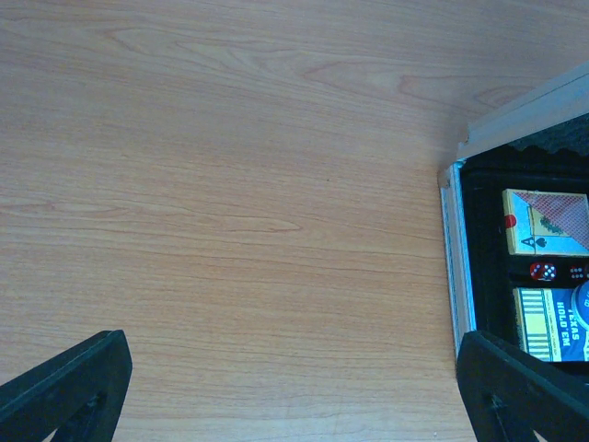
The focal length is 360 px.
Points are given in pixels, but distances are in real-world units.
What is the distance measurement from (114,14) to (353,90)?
0.853ft

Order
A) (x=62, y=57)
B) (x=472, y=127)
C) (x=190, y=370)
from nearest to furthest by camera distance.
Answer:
1. (x=190, y=370)
2. (x=472, y=127)
3. (x=62, y=57)

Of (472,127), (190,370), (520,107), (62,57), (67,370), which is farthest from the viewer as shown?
(62,57)

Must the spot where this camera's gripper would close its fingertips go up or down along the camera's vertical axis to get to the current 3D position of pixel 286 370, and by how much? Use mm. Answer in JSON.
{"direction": "down", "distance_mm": 93}

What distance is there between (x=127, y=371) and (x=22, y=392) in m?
0.036

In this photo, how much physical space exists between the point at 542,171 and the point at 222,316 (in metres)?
0.338

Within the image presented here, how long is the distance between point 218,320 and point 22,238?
0.597ft

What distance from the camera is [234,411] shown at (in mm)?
297

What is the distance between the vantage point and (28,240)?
30.5cm

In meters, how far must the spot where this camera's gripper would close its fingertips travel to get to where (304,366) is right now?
0.237

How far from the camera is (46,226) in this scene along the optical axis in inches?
12.19

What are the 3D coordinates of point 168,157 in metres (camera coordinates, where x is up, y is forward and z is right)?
(0.061, 0.339, -0.115)

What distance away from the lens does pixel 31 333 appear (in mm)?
289

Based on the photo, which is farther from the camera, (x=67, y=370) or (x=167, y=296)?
(x=167, y=296)

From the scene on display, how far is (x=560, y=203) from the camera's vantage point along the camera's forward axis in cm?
35.7

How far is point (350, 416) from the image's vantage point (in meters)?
0.309

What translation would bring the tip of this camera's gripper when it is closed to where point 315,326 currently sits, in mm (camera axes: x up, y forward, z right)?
(-58, 228, 21)

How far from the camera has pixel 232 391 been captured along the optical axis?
301 mm

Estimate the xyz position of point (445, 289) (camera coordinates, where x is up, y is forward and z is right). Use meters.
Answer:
(-0.065, 0.348, 0.151)

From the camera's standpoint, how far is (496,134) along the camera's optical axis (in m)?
0.291

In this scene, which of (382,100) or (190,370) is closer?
(190,370)

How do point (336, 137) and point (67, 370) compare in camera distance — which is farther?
point (336, 137)

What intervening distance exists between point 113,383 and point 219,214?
252 mm

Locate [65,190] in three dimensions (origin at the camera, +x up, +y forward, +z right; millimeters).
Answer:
(29, 319, -201)

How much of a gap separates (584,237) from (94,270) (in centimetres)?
46.3

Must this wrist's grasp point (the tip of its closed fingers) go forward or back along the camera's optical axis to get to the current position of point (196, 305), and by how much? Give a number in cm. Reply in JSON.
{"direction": "forward", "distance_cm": 21.7}

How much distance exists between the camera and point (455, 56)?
416 millimetres
